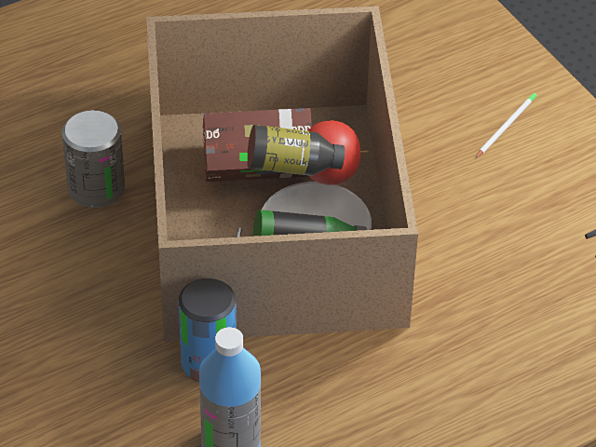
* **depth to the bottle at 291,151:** 2.4 metres
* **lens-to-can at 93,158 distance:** 2.5 metres
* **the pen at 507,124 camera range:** 2.7 metres
